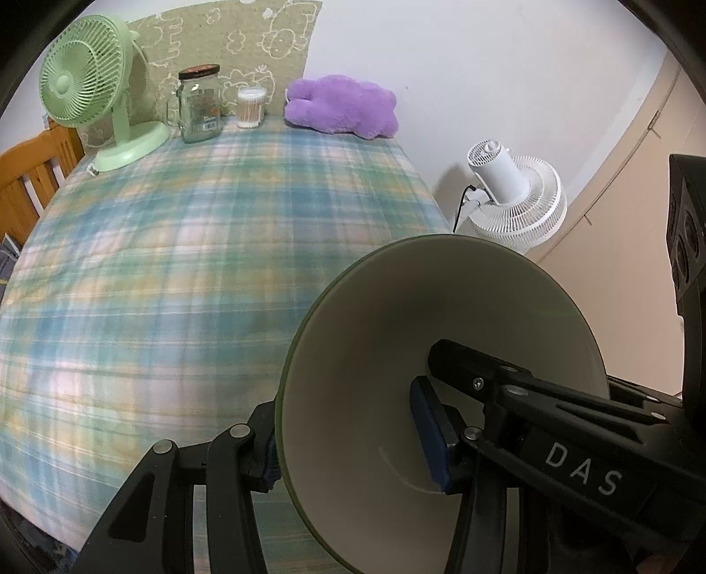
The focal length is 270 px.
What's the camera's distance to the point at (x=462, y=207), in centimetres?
60.7 cm
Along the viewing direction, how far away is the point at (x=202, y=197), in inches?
11.3 in
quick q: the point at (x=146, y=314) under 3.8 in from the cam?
no
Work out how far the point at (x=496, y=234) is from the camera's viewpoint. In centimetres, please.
56.5 cm
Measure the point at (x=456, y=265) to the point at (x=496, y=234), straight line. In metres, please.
0.566 m
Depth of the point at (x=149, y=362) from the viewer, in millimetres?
181 mm
